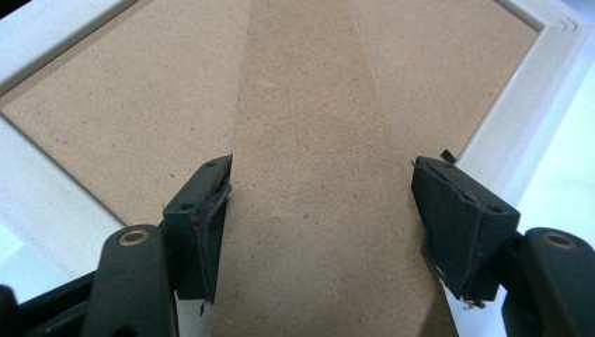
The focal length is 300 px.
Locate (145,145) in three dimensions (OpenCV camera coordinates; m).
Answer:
(-0.062, -0.009, 0.124)

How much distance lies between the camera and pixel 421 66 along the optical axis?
6.48 inches

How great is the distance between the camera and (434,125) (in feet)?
0.475

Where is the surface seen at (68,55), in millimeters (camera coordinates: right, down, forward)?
(-111, -55, 147)

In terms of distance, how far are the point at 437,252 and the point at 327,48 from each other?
97 mm

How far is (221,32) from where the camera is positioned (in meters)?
0.163

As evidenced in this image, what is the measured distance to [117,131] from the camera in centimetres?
12.5

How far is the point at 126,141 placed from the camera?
0.405 feet

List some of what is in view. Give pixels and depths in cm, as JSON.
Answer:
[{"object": "brown easel stand", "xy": [316, 211], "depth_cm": 8.9}]

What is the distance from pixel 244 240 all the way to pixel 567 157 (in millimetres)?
157

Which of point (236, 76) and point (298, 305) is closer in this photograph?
point (298, 305)

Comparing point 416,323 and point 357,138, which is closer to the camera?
point 416,323

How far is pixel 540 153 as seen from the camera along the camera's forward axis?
14.7 cm

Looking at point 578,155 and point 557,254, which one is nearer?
point 557,254

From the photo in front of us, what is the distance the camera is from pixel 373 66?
163mm

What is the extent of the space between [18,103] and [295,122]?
12.2 cm

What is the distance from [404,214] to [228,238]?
5.2 centimetres

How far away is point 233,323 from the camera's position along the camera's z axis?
0.075 metres
